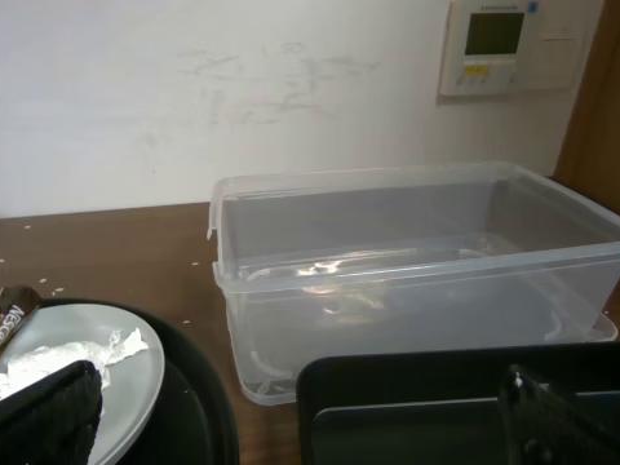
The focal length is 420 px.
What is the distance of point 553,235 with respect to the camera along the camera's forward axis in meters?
0.41

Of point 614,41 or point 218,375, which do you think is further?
point 614,41

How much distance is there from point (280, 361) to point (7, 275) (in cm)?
34.2

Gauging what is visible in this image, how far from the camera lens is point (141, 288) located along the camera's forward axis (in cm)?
42.9

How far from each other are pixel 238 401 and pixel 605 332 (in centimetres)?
32.3

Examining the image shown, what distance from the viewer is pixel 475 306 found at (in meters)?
0.32

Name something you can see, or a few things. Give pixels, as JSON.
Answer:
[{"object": "tub", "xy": [406, 258]}]

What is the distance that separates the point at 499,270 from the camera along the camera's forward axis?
0.29 m

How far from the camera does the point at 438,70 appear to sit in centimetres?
59.2

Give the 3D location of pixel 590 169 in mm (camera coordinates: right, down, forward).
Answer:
(448, -100, 677)

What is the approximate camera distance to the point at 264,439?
0.28 m

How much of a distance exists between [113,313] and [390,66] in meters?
0.47

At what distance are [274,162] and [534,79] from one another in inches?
15.78

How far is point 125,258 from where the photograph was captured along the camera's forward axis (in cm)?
48.0

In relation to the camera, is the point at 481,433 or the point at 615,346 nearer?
the point at 481,433

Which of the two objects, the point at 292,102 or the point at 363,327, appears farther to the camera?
the point at 292,102

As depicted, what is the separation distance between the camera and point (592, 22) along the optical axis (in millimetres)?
598

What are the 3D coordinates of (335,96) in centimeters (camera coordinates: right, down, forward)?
(3.4, -18.9, 58.3)
